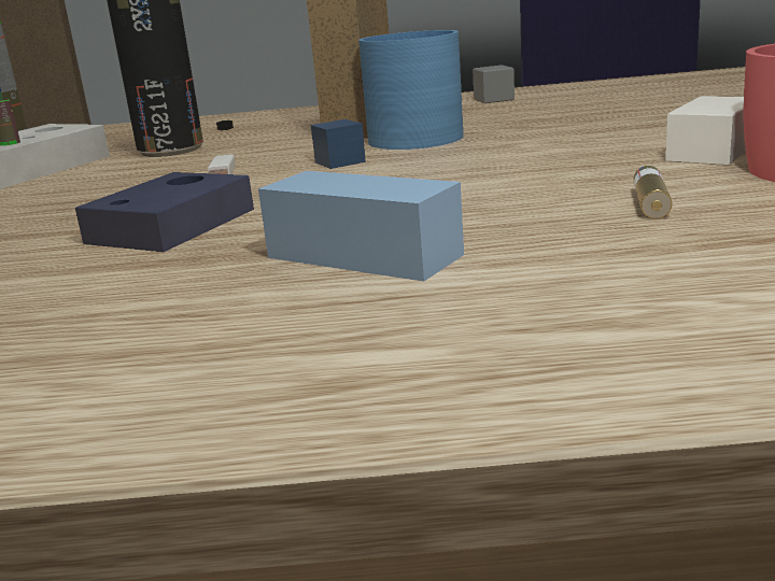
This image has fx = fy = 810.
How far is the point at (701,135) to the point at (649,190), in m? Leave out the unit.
0.113
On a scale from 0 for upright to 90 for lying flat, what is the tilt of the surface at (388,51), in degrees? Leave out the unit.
0
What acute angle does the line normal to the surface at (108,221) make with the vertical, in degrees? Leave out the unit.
90
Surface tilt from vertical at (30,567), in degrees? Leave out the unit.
0
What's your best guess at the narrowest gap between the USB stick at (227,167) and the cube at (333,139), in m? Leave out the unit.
0.057
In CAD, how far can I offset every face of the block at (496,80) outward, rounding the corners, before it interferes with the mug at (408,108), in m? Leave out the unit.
0.092
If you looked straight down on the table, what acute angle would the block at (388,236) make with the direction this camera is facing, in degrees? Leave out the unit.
55
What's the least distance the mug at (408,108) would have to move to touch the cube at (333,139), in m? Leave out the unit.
0.029
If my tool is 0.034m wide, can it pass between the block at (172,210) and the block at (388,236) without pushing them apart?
Yep
